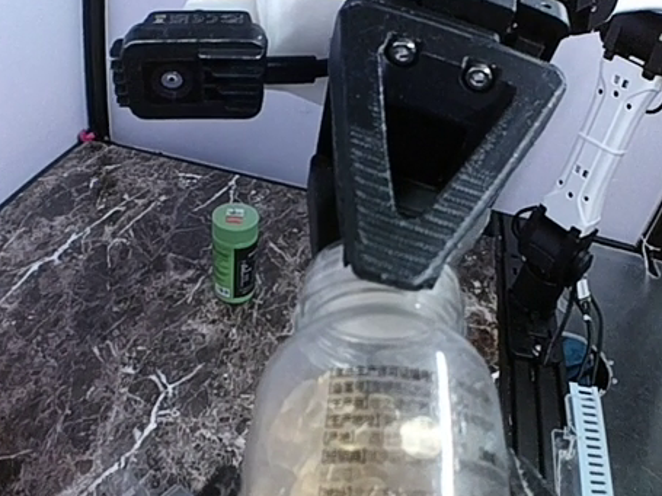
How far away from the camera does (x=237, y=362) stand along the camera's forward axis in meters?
0.500

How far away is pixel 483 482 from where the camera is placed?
71 millimetres

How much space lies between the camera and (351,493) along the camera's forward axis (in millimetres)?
66

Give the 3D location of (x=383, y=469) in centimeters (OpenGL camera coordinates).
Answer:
(0.7, -3.3, -6.9)

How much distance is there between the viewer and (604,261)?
72.8 cm

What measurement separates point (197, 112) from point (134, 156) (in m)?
0.673

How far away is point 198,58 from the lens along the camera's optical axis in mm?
152

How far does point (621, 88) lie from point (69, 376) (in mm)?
620

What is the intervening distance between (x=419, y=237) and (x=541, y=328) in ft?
1.781

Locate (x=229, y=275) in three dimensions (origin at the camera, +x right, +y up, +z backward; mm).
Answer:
(-110, -30, -533)

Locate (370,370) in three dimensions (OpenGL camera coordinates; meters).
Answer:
(0.007, -0.021, -0.084)

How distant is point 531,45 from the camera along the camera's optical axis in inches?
5.22

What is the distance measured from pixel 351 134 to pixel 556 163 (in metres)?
0.716

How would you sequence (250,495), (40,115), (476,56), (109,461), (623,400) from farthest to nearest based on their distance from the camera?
(40,115), (623,400), (109,461), (476,56), (250,495)

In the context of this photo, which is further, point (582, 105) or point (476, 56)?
point (582, 105)

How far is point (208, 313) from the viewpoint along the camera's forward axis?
1.795 ft

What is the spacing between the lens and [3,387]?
1.371 ft

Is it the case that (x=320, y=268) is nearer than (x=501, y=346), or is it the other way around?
(x=320, y=268)

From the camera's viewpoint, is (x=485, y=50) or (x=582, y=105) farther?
(x=582, y=105)

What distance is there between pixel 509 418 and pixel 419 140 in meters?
0.440

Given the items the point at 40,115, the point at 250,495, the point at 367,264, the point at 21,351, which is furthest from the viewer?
the point at 40,115

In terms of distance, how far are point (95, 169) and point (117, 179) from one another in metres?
0.054

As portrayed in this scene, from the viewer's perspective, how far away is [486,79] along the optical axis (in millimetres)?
120
